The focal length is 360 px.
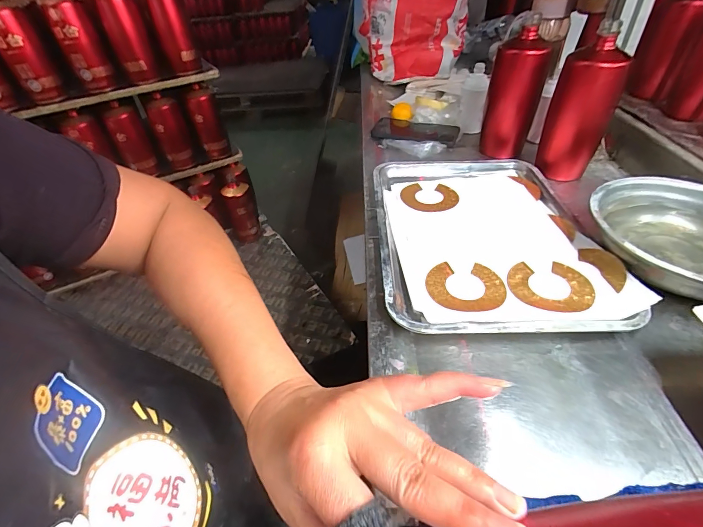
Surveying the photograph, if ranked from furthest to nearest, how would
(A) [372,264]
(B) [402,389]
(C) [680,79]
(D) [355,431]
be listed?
(C) [680,79], (A) [372,264], (B) [402,389], (D) [355,431]

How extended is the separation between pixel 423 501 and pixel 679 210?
515 mm

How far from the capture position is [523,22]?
1.801 ft

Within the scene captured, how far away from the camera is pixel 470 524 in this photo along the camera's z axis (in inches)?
5.79

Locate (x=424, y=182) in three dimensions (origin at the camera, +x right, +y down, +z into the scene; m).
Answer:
(0.114, -0.128, 0.566)

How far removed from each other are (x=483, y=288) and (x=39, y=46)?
40.86 inches

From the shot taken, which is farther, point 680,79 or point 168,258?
point 680,79

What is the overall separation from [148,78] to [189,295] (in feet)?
2.79

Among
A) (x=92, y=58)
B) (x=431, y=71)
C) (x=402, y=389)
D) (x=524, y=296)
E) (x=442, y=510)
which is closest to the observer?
(x=442, y=510)

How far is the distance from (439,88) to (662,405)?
816 millimetres

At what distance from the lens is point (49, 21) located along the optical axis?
2.505 ft

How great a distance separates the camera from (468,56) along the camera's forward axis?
1.29 meters

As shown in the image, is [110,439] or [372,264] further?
[372,264]

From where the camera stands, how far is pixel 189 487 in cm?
22.1

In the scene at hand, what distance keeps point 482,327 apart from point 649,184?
1.131 feet

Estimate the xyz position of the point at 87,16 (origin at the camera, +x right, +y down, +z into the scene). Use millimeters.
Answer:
(-589, -551, 806)

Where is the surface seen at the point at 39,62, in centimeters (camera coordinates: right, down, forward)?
(-66.8, -43.1, 77.4)

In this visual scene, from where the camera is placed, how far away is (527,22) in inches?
21.25

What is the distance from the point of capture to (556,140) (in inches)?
22.23

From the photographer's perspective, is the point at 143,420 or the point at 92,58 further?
the point at 92,58

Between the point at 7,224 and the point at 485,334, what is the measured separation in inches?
14.00

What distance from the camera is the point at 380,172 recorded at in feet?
1.90

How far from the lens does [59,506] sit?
148 mm
